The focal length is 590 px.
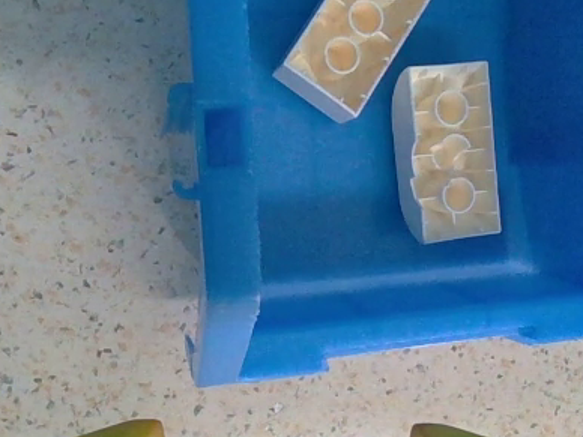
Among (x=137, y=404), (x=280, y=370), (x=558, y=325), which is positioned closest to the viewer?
(x=280, y=370)

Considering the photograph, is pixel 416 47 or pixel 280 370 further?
pixel 416 47

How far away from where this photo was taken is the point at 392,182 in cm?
23.4

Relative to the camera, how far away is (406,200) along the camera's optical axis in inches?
8.70

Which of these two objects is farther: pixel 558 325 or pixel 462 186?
pixel 462 186

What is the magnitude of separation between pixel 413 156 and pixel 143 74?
0.103 m

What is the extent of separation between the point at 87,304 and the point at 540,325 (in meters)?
0.157

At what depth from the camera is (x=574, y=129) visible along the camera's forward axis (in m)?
0.192

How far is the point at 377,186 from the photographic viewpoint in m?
0.233

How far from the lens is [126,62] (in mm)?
212

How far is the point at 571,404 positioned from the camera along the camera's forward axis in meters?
0.264

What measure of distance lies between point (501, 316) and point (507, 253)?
49 mm

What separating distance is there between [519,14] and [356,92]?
2.76 inches

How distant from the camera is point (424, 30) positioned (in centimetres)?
23.6

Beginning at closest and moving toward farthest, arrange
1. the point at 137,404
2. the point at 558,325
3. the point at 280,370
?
the point at 280,370
the point at 558,325
the point at 137,404

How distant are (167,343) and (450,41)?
163 millimetres

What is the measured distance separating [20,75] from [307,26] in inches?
3.99

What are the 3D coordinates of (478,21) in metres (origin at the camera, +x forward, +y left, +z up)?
(0.240, -0.075, 0.079)

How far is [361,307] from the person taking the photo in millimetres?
183

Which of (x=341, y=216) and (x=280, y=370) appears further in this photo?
(x=341, y=216)

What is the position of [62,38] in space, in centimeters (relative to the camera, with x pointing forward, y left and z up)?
(20.6, 8.1, 6.4)

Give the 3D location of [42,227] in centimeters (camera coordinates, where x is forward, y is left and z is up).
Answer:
(20.6, 8.9, -0.3)

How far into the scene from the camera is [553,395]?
262mm
